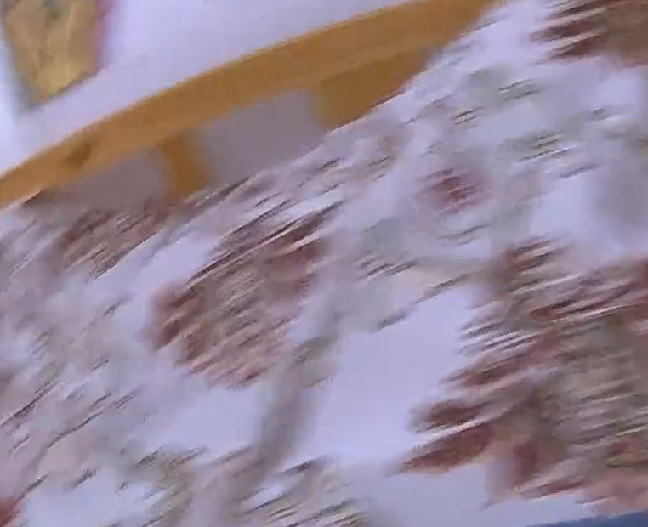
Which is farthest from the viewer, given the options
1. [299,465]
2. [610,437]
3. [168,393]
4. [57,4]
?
[57,4]

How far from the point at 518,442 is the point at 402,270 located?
0.553 feet

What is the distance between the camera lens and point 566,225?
0.32 meters

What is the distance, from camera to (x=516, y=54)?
44.7 centimetres

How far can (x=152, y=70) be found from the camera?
74.0cm

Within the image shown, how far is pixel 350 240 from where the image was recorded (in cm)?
40.4

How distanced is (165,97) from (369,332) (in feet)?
1.48

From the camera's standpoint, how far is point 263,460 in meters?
0.30

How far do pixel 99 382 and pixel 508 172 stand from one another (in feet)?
1.03

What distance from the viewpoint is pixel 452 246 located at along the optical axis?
0.39m

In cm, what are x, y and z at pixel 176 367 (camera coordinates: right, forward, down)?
(-10.1, 42.4, 6.9)

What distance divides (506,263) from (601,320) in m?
0.09

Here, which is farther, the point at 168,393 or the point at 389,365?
the point at 168,393

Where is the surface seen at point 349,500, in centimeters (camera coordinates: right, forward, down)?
(1.0, 25.5, 9.9)

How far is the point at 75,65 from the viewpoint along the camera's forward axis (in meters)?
0.74

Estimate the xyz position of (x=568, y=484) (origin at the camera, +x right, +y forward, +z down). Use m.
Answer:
(0.086, 0.202, 0.075)

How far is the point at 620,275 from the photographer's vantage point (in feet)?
0.90

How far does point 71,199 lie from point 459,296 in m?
0.53

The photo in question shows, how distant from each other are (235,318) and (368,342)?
114 mm

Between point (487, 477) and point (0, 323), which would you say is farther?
point (0, 323)

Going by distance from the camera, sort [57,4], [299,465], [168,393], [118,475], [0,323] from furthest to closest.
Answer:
[57,4], [0,323], [168,393], [118,475], [299,465]

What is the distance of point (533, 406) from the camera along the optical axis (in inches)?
9.77

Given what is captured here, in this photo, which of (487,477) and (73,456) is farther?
(73,456)
